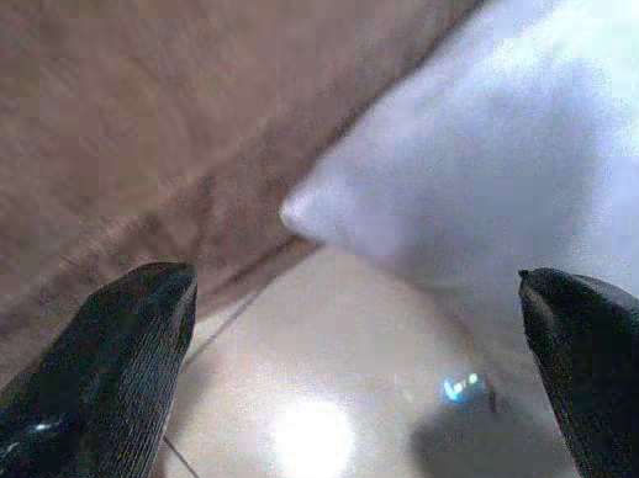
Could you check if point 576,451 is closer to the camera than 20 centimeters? Yep
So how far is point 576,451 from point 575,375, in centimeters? 1.3 centimeters
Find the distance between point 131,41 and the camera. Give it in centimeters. 11.6 centimeters
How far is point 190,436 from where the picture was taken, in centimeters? 48.9 centimeters
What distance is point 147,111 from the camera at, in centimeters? 12.4 centimeters
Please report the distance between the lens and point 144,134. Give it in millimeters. 127 millimeters
